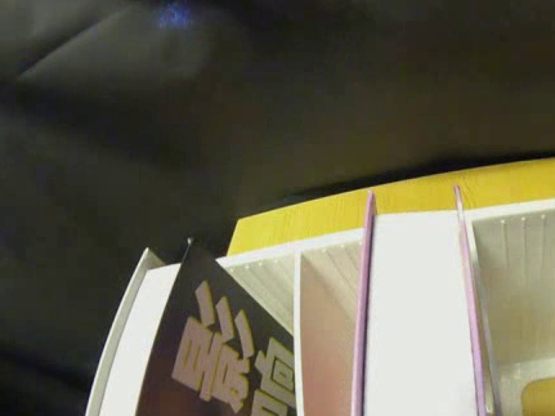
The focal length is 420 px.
Input: Which is the more distant of the spot at <479, 222> and the spot at <526, 320>?
Output: That would be the spot at <526, 320>.
Input: What's farther from the viewpoint: the spot at <524, 226> or the spot at <179, 303>?
Output: The farther one is the spot at <524, 226>.
Input: Guess how far the spot at <421, 286> is from the lens. Give it in millimetres. No need to be exact.
Output: It's roughly 137 millimetres from the lens.
Input: Which is farther from the spot the photo was taken from, the spot at <130, 246> or the spot at <434, 280>?
Output: The spot at <130, 246>.
